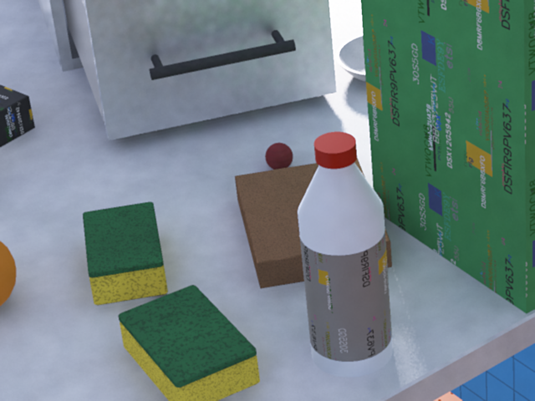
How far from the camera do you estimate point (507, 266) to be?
4.119 ft

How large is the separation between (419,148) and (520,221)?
12.3 centimetres

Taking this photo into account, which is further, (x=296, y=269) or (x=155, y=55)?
(x=155, y=55)

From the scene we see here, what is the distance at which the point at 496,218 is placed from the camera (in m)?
1.244

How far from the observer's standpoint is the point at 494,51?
1165 mm

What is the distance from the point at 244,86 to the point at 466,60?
0.373 metres

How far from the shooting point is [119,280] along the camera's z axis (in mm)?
1310

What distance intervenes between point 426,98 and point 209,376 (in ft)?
0.917

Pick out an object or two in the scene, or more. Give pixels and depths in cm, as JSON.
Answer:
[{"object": "sponge", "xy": [189, 347], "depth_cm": 120.9}, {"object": "ball", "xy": [278, 156], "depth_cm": 145.8}]

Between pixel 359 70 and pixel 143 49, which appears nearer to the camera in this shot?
pixel 143 49

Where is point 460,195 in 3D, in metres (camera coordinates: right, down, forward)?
(0.153, -0.004, 1.276)

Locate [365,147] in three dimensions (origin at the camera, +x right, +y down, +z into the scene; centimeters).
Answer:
(9.1, -4.9, 149.5)

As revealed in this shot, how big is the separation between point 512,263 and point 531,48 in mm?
191

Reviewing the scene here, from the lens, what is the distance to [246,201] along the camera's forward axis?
138.5 centimetres

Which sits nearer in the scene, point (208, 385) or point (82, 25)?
point (208, 385)

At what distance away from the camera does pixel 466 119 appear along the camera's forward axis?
1229mm

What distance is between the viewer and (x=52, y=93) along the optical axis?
1.642 metres

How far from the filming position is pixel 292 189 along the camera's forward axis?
139.5 centimetres
